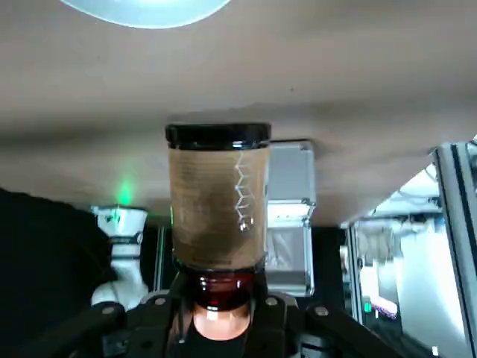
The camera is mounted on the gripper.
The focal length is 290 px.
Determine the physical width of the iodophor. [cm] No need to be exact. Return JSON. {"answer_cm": 4}
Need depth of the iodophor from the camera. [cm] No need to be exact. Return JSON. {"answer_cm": 11}
